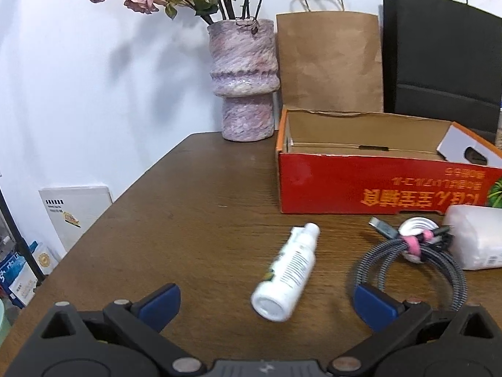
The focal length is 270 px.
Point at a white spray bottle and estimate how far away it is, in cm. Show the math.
Location: (288, 266)
Edge pixels: (273, 261), (307, 282)
Span in pixels = sqrt((307 - 273)^2 + (282 - 261)^2) = 40 px
True span: about 2.9 cm
Depth = focal length * true span / span in pixels = 270 * 2.9 / 40 = 19.6 cm
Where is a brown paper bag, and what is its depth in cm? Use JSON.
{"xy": [330, 61], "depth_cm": 45.5}
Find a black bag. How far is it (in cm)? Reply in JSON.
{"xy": [449, 58], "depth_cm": 36.3}
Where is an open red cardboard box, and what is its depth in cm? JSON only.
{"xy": [379, 186], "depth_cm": 26.6}
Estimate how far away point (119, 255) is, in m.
0.251
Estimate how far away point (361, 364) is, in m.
0.060
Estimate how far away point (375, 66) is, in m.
0.443
